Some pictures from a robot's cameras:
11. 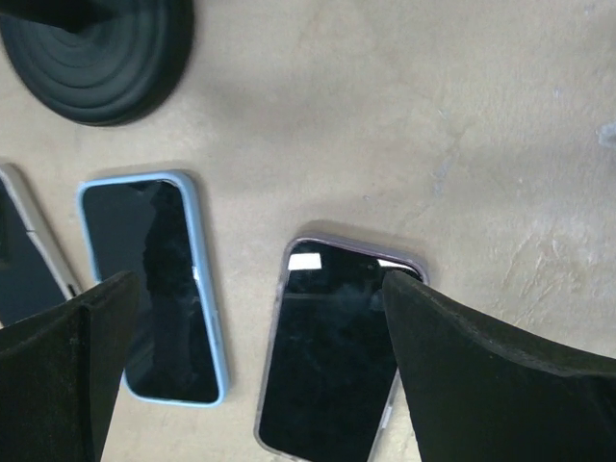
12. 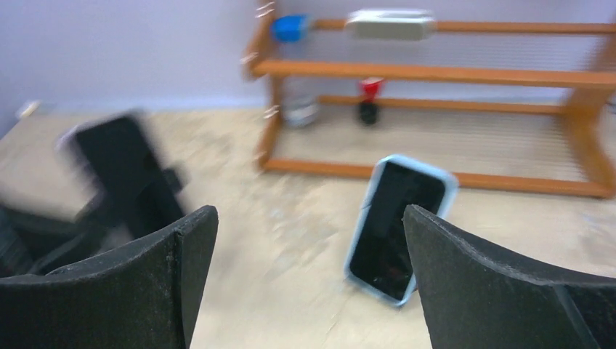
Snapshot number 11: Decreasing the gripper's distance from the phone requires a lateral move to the left.
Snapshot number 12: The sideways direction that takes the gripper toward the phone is right.
